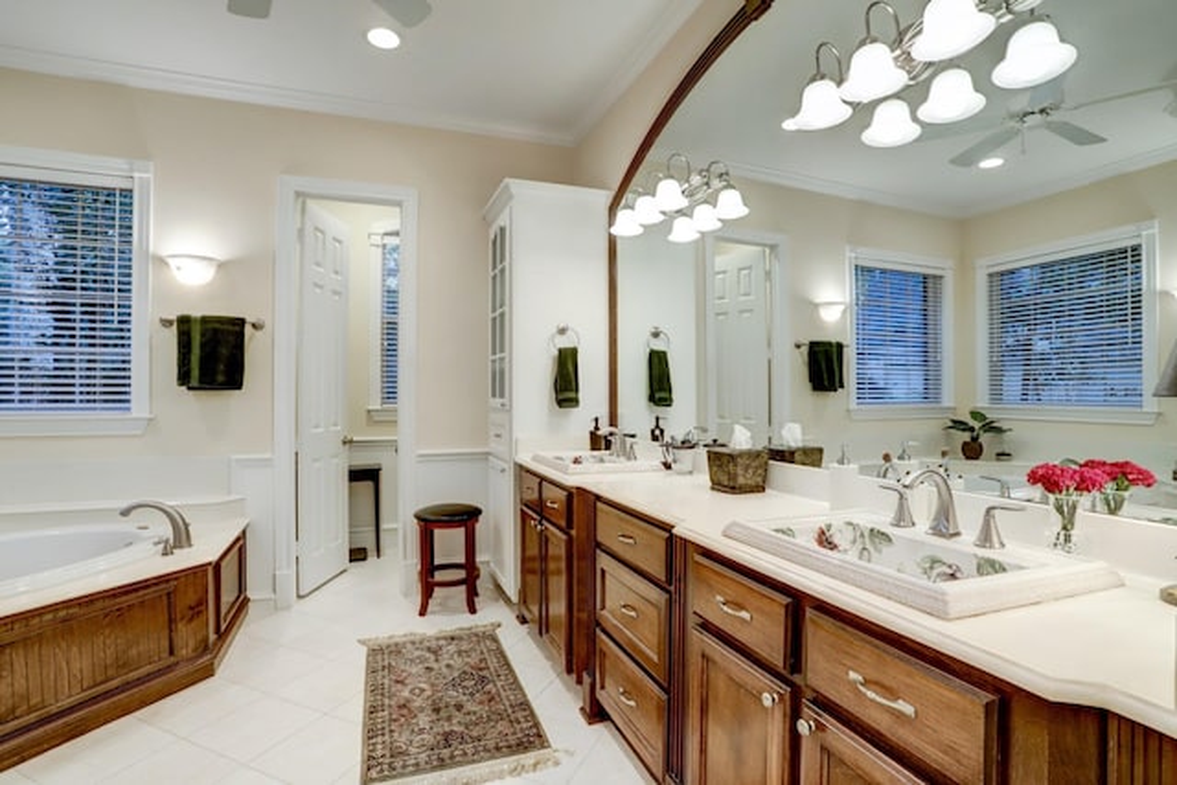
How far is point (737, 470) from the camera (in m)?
2.066
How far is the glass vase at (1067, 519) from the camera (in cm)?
120.4
